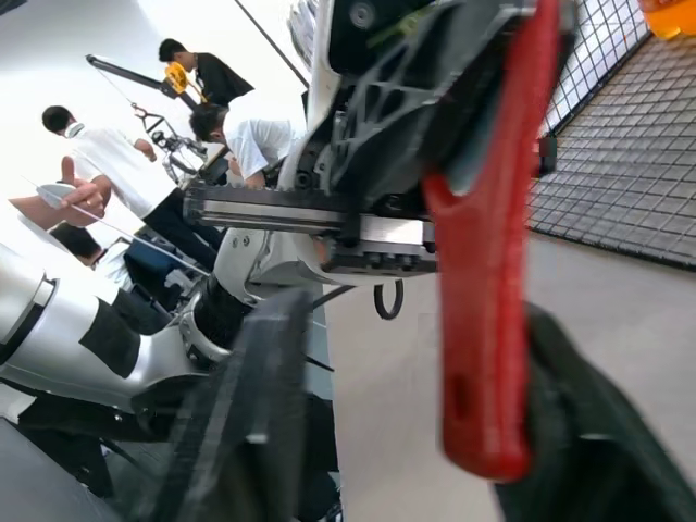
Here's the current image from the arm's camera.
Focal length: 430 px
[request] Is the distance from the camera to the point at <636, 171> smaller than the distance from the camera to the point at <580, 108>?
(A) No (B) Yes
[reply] B
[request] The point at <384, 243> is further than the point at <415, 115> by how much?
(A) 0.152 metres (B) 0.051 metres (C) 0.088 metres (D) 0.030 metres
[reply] B
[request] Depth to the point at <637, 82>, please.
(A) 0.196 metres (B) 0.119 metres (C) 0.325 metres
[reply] C
